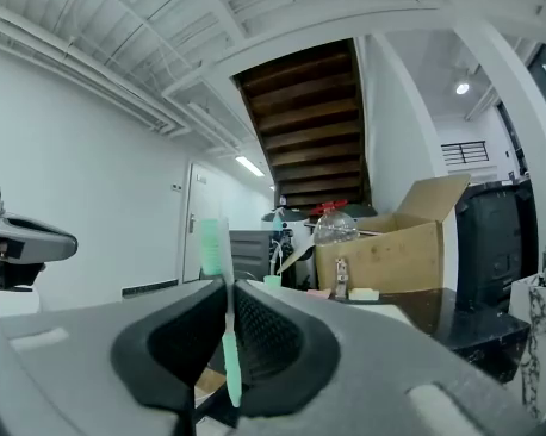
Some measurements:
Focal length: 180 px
Which is closest to the camera between the spot at pixel (68, 169) and the spot at pixel (234, 136)?
The spot at pixel (68, 169)
How far back from the lens is the toothbrush located at (229, 346)? Round it. If something is missing from the image, reply "unknown".
About 0.1 meters
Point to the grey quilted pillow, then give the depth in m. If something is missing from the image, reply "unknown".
unknown
Find the depth of the spot at pixel (360, 176). Round it.
About 2.3 meters
